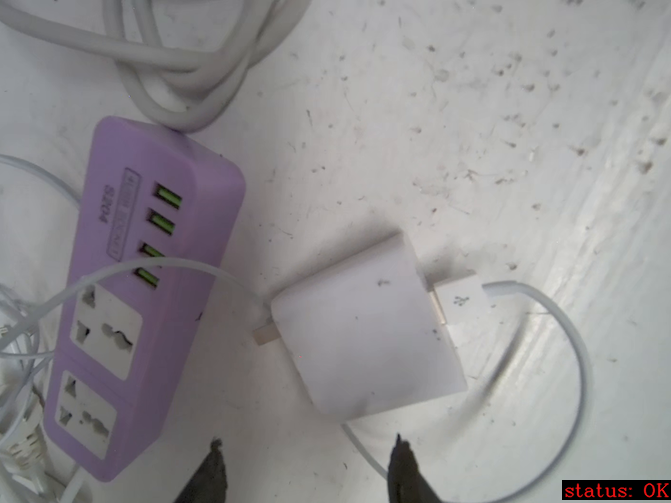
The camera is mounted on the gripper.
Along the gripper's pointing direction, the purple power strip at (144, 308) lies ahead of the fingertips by 5.1 centimetres.
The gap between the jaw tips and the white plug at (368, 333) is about 4.2 centimetres.
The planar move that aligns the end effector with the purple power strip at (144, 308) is 6.3 centimetres left and 2.0 centimetres up.
